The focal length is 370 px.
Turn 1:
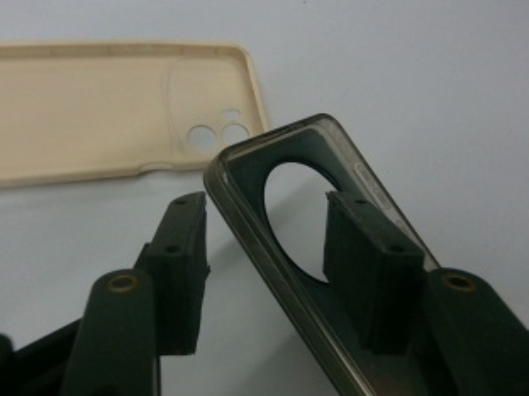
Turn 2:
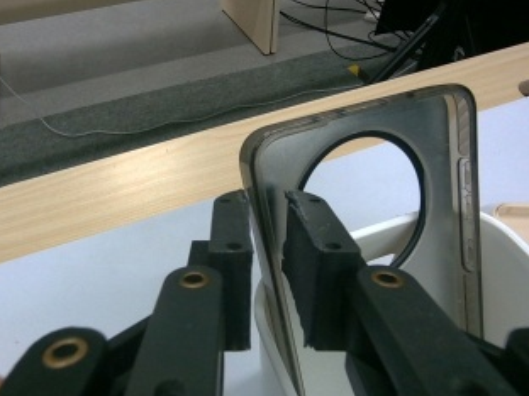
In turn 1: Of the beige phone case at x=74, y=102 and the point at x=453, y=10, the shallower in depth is the beige phone case at x=74, y=102.
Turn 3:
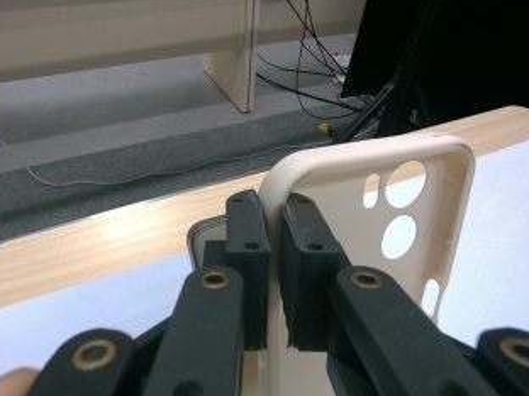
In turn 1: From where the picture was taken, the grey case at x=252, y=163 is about 13.1 centimetres away.
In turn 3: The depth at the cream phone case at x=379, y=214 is 16.2 centimetres.
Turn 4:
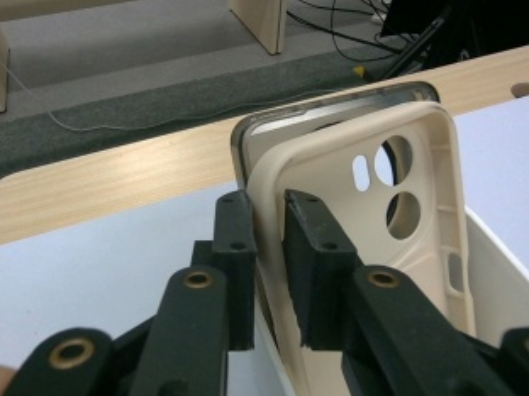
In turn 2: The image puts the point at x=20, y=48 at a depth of 171.9 centimetres.
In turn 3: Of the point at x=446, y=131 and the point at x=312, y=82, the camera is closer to the point at x=446, y=131.
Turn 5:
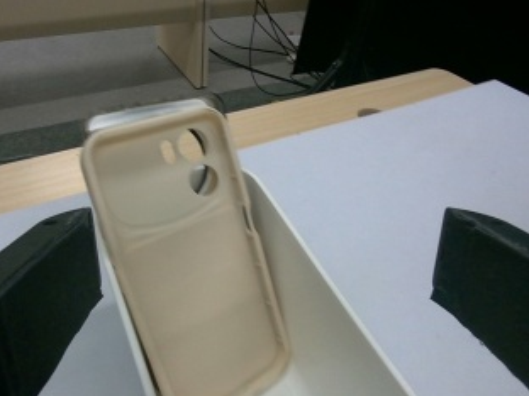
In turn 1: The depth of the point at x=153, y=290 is 7.3 centimetres.
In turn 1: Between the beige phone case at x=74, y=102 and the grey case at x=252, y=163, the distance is 13.2 centimetres.
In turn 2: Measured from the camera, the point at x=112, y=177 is 30.3 centimetres away.
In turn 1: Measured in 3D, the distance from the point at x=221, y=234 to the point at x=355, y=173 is 8.7 centimetres.
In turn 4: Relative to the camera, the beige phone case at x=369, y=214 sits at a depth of 12.3 centimetres.
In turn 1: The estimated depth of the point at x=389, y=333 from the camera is 7.9 centimetres.
